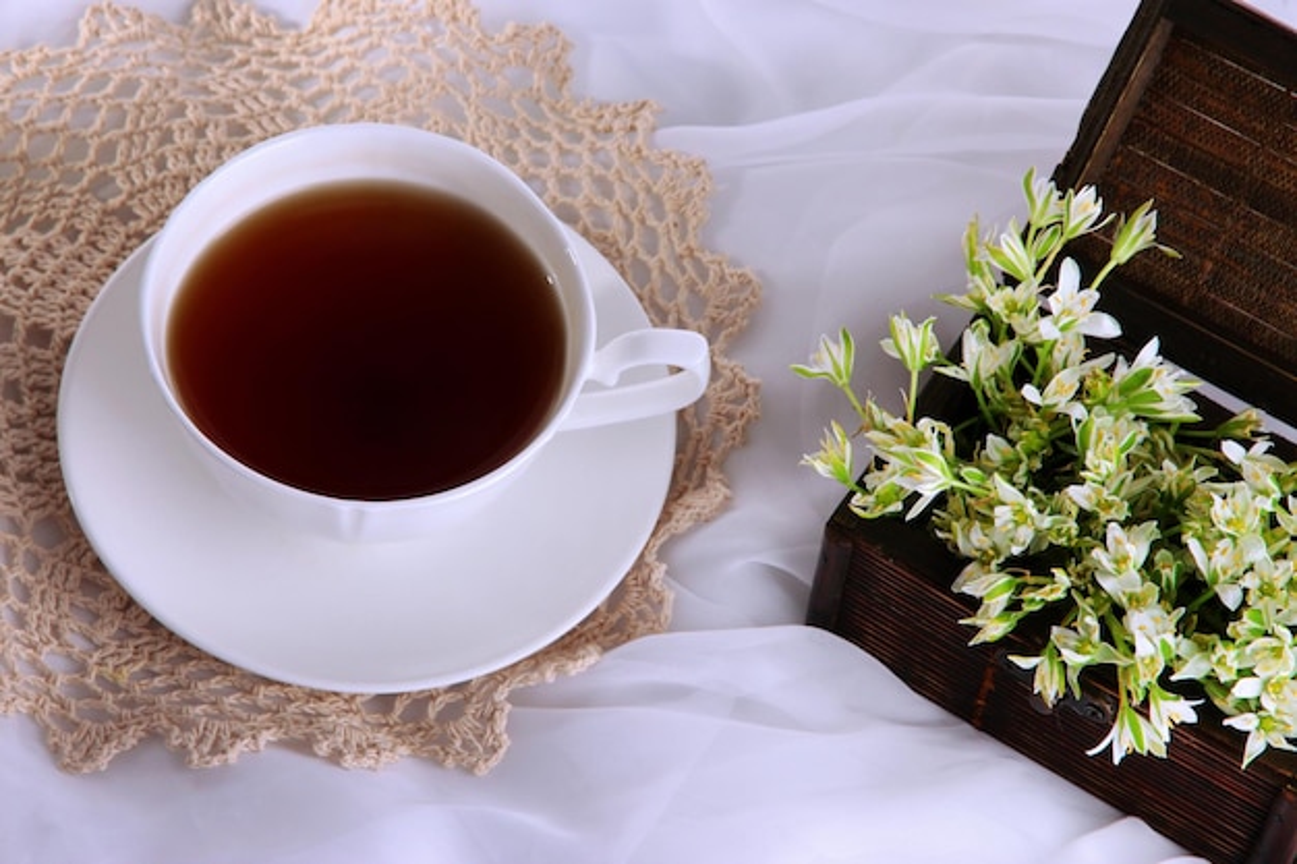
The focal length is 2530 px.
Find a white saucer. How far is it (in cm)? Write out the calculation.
Position in the image: (349, 583)
Edges: (71, 500), (630, 562)
Span in the image = sqrt((630 - 71)^2 + (562 - 500)^2) = 562 px
True span: about 12.9 cm
Distance = focal length * true span / span in the image = 2530 * 12.9 / 562 = 58.1 cm
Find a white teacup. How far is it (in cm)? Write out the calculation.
Position in the image: (340, 179)
Edges: (146, 286), (701, 390)
Span in the image = sqrt((701 - 146)^2 + (390 - 286)^2) = 565 px
True span: about 13.1 cm
Distance = focal length * true span / span in the image = 2530 * 13.1 / 565 = 58.7 cm
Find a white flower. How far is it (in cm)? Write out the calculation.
Position in the image: (1155, 386)
Edges: (1117, 363), (1198, 417)
Span in the image = sqrt((1198 - 1117)^2 + (417 - 363)^2) = 97 px
True span: about 2.2 cm
Distance = focal length * true span / span in the image = 2530 * 2.2 / 97 = 57.4 cm
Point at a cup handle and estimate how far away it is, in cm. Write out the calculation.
Position in the image: (643, 392)
Edges: (562, 423), (707, 347)
Span in the image = sqrt((707 - 562)^2 + (423 - 347)^2) = 164 px
True span: about 3.8 cm
Distance = focal length * true span / span in the image = 2530 * 3.8 / 164 = 58.6 cm
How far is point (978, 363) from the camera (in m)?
0.57
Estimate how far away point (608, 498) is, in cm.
59.7
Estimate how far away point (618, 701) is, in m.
0.61
